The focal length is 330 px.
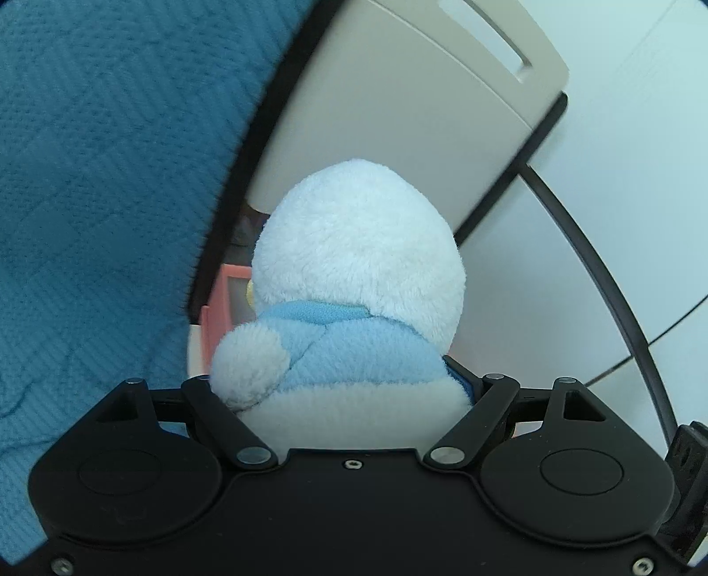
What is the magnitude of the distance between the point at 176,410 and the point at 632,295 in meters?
0.470

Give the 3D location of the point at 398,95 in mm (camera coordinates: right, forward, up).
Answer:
(43, 277, 184)

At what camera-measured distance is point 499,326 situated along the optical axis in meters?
0.490

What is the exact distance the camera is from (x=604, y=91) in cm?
31.8

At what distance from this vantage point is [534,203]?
1.458 ft

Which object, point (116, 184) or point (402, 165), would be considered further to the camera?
point (402, 165)

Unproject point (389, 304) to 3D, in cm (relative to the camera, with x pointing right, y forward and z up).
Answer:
(1.2, 11.2, -0.5)

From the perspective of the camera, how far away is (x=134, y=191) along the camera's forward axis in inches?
10.36

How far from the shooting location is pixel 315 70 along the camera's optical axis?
0.779ft

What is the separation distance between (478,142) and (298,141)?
0.212 meters

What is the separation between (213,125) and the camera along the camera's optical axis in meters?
0.244

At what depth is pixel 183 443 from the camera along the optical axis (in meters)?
0.061

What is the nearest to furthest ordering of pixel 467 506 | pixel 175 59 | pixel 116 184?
pixel 467 506 < pixel 175 59 < pixel 116 184

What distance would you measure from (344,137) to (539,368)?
40.5 centimetres

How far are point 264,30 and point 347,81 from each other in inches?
3.50

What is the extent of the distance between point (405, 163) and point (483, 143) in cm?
10.8

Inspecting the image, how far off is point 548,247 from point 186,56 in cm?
49.7

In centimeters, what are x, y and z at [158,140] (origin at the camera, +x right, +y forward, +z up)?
(-17.2, 23.7, 13.1)

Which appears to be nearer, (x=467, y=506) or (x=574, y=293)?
(x=467, y=506)

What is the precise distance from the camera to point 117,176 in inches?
9.66

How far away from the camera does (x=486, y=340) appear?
0.507m

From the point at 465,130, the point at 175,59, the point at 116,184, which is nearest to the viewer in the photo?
the point at 175,59
